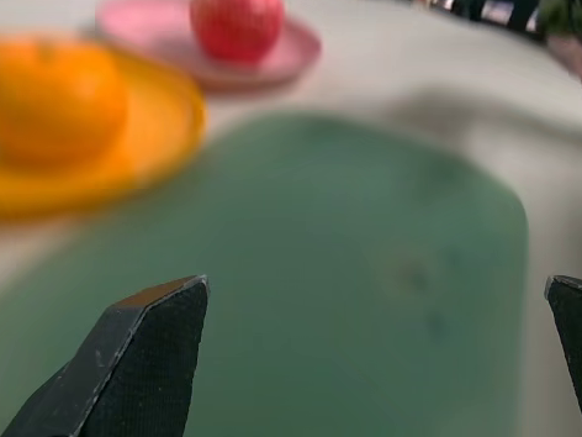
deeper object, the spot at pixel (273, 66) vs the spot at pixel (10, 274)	The spot at pixel (273, 66)
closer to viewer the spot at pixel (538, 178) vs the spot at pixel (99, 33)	The spot at pixel (538, 178)
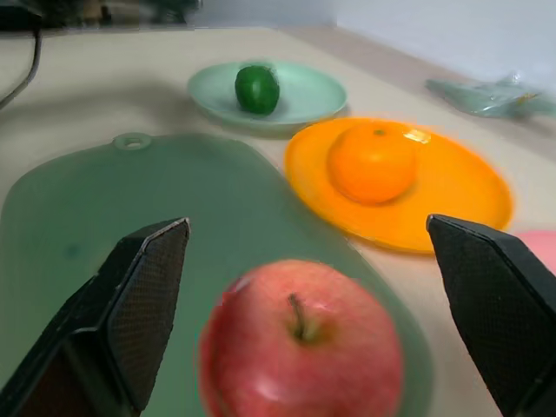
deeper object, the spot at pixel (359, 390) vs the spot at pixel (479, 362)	The spot at pixel (359, 390)
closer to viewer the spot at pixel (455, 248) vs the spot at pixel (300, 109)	The spot at pixel (455, 248)
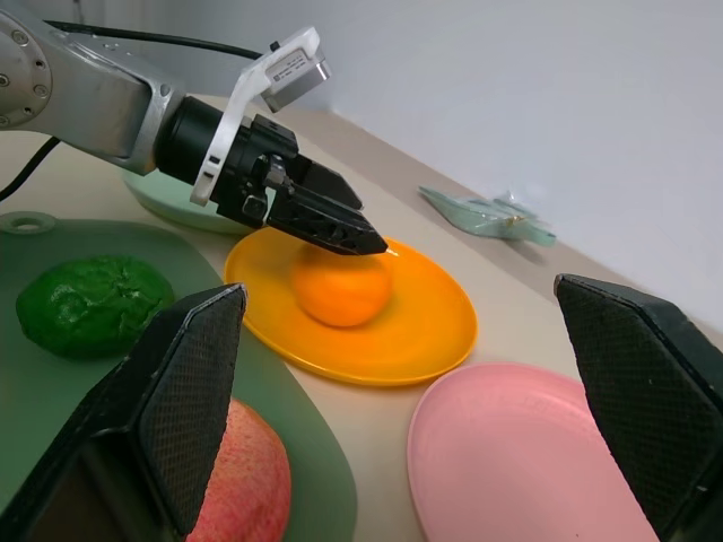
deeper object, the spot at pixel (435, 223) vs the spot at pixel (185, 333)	The spot at pixel (435, 223)
